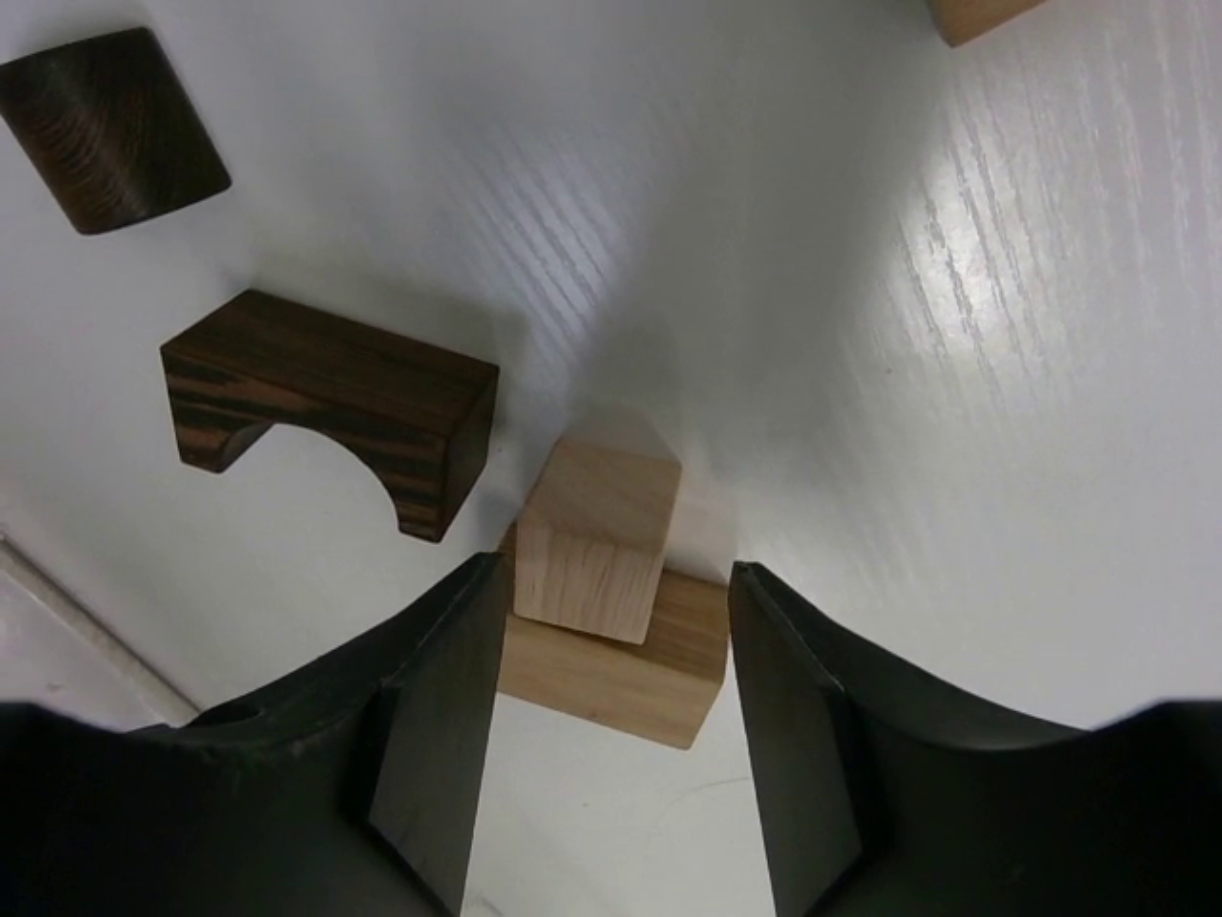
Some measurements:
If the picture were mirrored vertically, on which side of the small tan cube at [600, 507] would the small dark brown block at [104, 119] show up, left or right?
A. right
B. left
B
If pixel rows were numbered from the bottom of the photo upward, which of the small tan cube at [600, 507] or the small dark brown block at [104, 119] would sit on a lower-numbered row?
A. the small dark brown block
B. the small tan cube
B
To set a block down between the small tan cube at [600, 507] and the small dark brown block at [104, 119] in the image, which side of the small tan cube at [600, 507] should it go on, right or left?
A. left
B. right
A
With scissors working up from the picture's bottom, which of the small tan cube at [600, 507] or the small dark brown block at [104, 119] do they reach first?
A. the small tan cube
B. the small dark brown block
A
